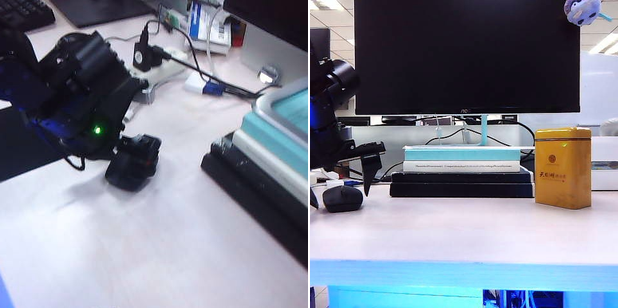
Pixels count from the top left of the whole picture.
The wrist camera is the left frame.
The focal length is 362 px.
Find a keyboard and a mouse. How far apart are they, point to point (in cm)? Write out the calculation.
Keyboard: at (5, 7), depth ≈ 89.7 cm
Mouse: at (124, 176), depth ≈ 50.5 cm
Offset in the image plane ≈ 51.7 cm
Depth offset = 89.7 − 50.5 = 39.2 cm
Straight-line distance = √(offset in the image plane² + depth offset²) = √(51.7² + 39.2²) = 64.9 cm
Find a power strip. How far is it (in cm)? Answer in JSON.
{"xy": [165, 62], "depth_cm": 72.4}
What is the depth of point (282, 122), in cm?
48.2
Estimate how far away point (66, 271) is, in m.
0.448
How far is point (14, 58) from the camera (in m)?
0.331
